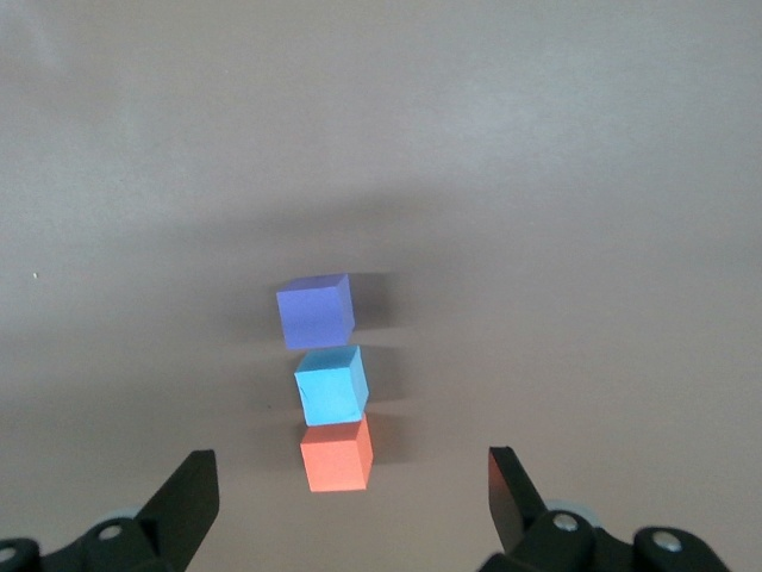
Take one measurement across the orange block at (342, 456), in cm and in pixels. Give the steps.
Real span ~ 7.5 cm
Opposite edges: (305, 464), (372, 450)
Span in the image = sqrt((372 - 305)**2 + (464 - 450)**2) = 68 px
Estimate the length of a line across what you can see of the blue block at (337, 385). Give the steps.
Real span ~ 7.4 cm
Opposite edges: (299, 391), (366, 381)
Span in the image = sqrt((366 - 299)**2 + (391 - 381)**2) = 68 px
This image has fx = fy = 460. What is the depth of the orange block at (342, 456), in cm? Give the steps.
Depth = focal length * real span / span in the image = 460 * 7.5 / 68 = 50.7 cm
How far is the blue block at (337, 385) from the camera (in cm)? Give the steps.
Depth = focal length * real span / span in the image = 460 * 7.4 / 68 = 50.1 cm
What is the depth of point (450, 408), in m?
0.52
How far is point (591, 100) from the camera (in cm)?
42.1
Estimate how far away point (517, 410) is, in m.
0.51
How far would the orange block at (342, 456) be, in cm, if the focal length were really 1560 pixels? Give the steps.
Depth = focal length * real span / span in the image = 1560 * 7.5 / 68 = 172.1 cm
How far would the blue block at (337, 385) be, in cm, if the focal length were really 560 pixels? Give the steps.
Depth = focal length * real span / span in the image = 560 * 7.4 / 68 = 60.9 cm
